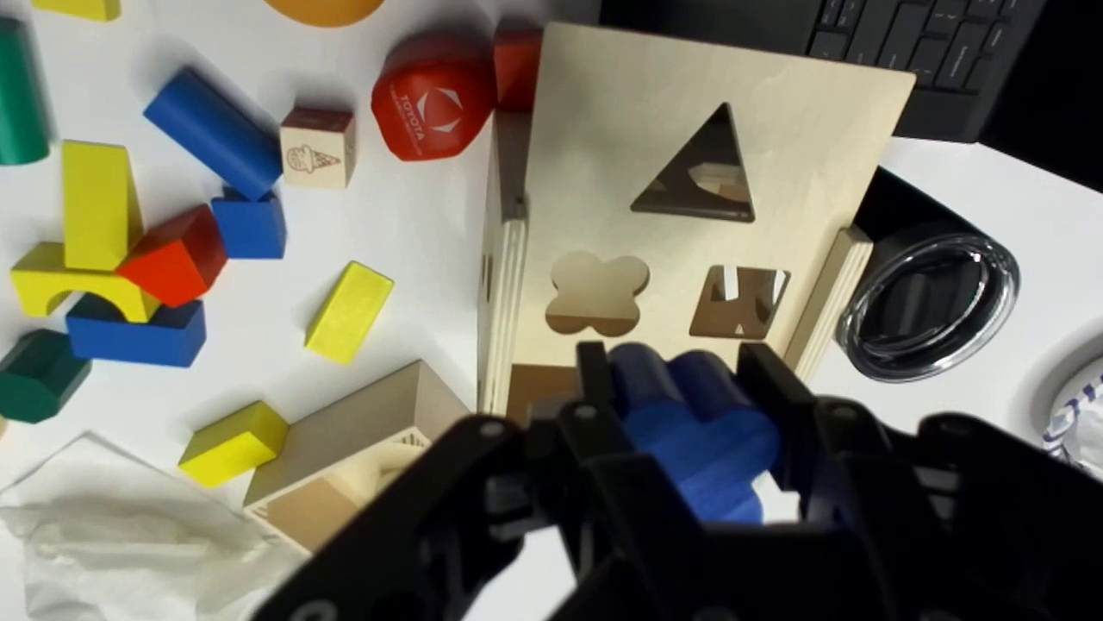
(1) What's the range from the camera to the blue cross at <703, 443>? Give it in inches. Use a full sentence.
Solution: The z-distance from the camera to the blue cross at <703, 443> is 5.4 in.
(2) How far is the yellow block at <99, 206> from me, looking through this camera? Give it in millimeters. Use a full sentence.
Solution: The range from the camera to the yellow block at <99, 206> is 324 mm.
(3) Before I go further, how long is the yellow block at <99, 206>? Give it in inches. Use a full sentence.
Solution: The overall length of the yellow block at <99, 206> works out to 2.5 in.
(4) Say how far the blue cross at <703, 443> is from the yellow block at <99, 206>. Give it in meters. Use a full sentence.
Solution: The distance separating the blue cross at <703, 443> and the yellow block at <99, 206> is roughly 0.336 m.
